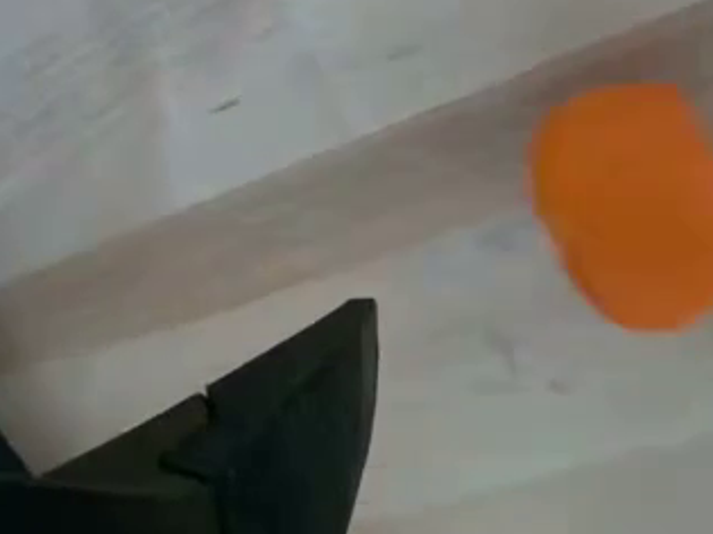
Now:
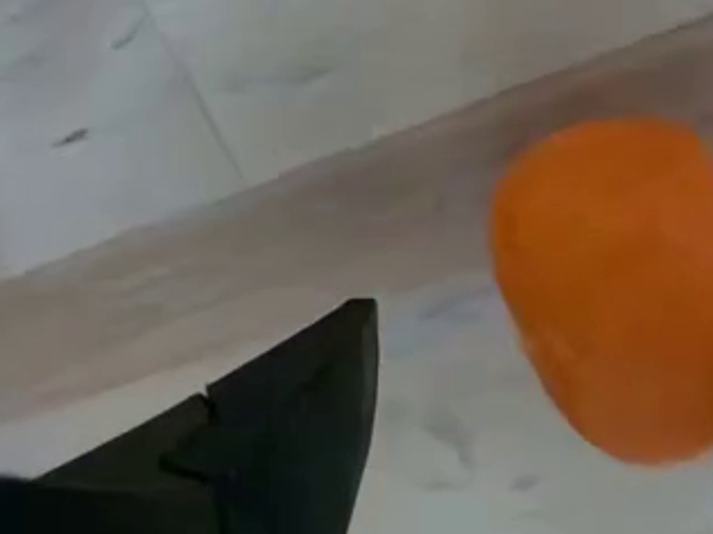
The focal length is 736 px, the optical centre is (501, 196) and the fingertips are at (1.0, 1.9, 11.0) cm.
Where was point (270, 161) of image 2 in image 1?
[372, 119]
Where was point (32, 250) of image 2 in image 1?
[195, 189]
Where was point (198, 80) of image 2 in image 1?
[321, 60]
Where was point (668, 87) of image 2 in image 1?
[659, 60]
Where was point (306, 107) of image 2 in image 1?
[400, 78]
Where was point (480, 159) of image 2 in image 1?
[526, 116]
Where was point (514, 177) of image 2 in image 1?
[546, 133]
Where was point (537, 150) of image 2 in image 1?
[562, 111]
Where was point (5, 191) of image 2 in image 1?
[177, 146]
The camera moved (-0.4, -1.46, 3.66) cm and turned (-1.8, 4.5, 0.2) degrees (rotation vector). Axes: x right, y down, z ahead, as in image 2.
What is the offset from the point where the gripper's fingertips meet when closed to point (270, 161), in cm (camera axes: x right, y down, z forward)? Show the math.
Same point in image 1: (372, 119)
Lens distortion: small
Corrected for the turn = (372, 119) rotated by (1.8, -4.5, -0.2) degrees = (311, 95)
Shift in y = 95 - 161 = -66 px
Pixels from centre = 95 - 196 = -101 px
Depth = (focal length · move down - pixels from centre · move ahead) / shift = (736 · (-1.46) - (-101) · 3.66) / (-66) = (-1074.56 - (-369.66)) / (-66) = -704.9 / (-66) = 10.7 cm
Right of the camera = (x - centre x) · depth / focal length = (270 - 501) · 10.7 / 736 = -3.4 cm
Down from the camera = (y - centre y) · depth / focal length = (161 - 196) · 10.7 / 736 = -0.5 cm
From the fingertips = (right, down, depth) - fingertips = (-3.4, -0.5, 10.7) - (1.0, 1.9, 11.0) = (-4.4, -2.4, -0.3) cm
Between the fingers? no
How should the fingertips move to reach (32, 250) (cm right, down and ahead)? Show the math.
Same point in image 1: (195, 189)
Lens distortion: small
Corrected for the turn = (195, 189) rotated by (1.8, -4.5, -0.2) degrees = (124, 166)
Shift in x = 124 - 32 = 92 px
Pixels from centre = 124 - 501 = -377 px
Depth = (focal length · move right - pixels from centre · move ahead) / shift = (736 · (-0.4) - (-377) · 3.66) / 92 = (-294.4 - (-1379.82)) / 92 = 1085.42 / 92 = 11.8 cm
Right of the camera = (x - centre x) · depth / focal length = (32 - 501) · 11.8 / 736 = -7.5 cm
Down from the camera = (y - centre y) · depth / focal length = (250 - 196) · 11.8 / 736 = 0.9 cm
From the fingertips = (right, down, depth) - fingertips = (-7.5, 0.9, 11.8) - (1.0, 1.9, 11.0) = (-8.5, -1.0, 0.8) cm
Between the fingers? no
